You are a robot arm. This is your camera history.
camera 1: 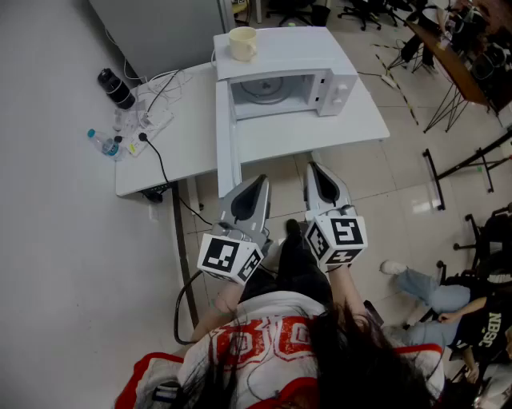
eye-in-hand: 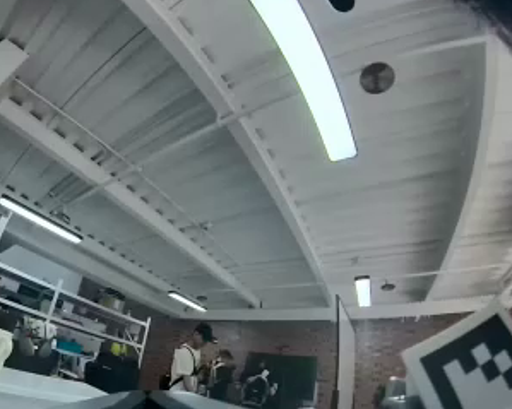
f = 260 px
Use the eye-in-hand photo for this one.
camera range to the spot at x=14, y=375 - 0.29m
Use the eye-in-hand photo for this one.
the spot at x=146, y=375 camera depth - 3.61m
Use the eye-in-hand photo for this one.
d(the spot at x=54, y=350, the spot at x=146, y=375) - 2.85m
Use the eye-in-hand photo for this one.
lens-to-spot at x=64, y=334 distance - 2.76m
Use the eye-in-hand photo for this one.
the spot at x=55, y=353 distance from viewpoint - 1.46m
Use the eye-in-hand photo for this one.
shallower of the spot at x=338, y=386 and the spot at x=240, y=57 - the spot at x=338, y=386
